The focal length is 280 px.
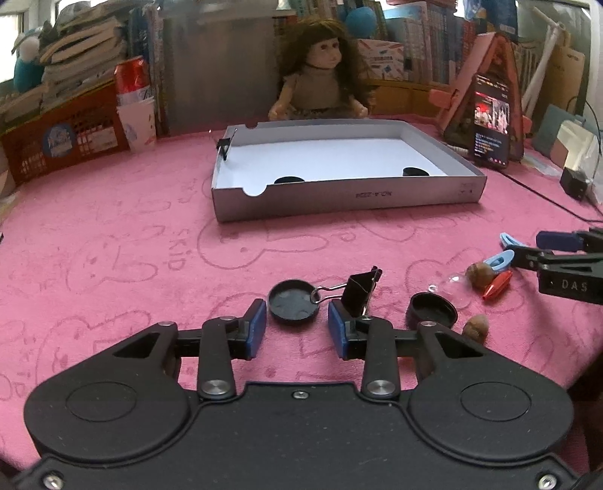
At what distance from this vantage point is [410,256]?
0.22m

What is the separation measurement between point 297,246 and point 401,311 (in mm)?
97

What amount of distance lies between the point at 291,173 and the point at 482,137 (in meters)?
0.33

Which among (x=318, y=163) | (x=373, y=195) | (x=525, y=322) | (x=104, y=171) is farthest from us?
(x=104, y=171)

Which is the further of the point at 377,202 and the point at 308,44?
the point at 308,44

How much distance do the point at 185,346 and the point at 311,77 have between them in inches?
19.64

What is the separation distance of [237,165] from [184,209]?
10.8 centimetres

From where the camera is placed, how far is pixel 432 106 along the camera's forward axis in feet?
1.90

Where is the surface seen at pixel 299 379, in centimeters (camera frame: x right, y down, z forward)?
(-0.1, 7.7, 14.0)

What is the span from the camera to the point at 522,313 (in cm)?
16.4

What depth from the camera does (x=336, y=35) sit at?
39.8 centimetres

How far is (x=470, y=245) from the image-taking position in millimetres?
230

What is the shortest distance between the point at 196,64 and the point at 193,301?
0.50m

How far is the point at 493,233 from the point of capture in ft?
0.80

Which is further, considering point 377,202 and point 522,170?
point 522,170

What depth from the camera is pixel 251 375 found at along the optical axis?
0.464 ft

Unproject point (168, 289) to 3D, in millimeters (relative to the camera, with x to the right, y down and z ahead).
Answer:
(-98, 38, 190)

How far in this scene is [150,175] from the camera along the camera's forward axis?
0.36 m

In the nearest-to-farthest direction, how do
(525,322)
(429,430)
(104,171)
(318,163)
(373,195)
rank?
1. (429,430)
2. (525,322)
3. (373,195)
4. (318,163)
5. (104,171)

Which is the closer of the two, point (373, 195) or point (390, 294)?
point (390, 294)

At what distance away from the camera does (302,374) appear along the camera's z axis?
0.14 m

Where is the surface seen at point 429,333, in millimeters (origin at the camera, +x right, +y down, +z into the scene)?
(44, 33, 86)

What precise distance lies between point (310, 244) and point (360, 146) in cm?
25.6
